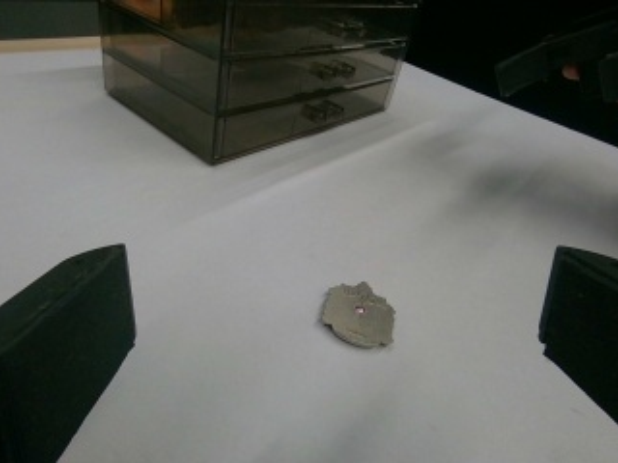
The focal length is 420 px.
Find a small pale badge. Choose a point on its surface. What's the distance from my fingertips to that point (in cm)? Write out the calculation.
Where the fingertips would meet: pixel (337, 255), depth ≈ 11.2 cm
Small pale badge: pixel (358, 313), depth ≈ 20.0 cm
Ahead = object depth - fingertip depth = 20.0 - 11.2 = 8.8 cm
Right of the fingertips ≈ 1.8 cm
Down from the fingertips ≈ 3.3 cm
Distance = √(ahead² + right² + down²) = √(8.8² + 1.8² + 3.3²) = 9.6 cm
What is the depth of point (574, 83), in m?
0.52
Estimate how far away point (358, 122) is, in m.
0.40
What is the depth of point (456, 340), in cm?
20.3
